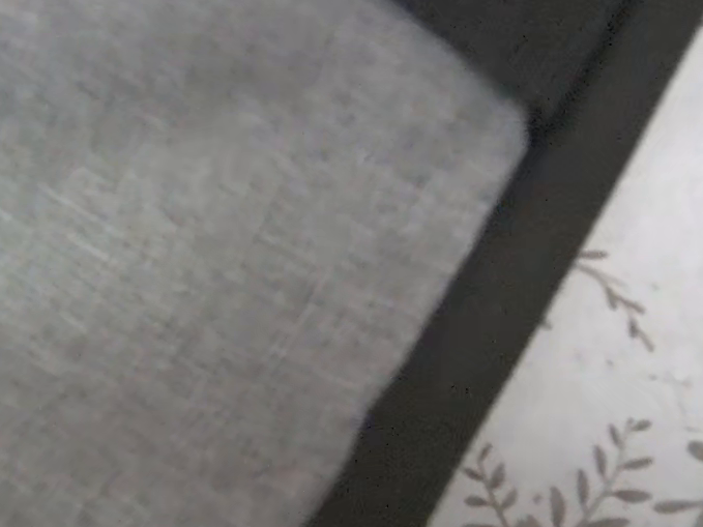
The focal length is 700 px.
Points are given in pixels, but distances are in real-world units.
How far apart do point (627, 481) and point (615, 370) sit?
17mm

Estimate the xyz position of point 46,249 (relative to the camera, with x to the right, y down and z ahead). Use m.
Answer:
(-0.037, -0.002, 0.081)

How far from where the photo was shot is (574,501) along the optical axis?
0.377 ft

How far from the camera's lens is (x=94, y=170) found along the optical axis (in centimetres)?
8.4

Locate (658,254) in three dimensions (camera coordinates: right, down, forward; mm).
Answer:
(51, 0, 130)

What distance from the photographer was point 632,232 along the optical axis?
0.431 feet

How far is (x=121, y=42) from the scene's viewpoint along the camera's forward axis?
0.293 feet

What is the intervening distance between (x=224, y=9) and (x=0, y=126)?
1.23 inches

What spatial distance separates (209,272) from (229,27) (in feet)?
0.094

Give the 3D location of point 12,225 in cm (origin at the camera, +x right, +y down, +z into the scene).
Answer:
(-4.1, -0.4, 8.1)

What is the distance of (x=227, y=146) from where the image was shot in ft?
0.301

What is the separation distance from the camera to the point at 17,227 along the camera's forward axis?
81mm

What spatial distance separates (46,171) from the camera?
83 millimetres

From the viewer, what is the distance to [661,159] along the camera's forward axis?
0.136 metres

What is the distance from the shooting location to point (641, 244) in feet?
0.428
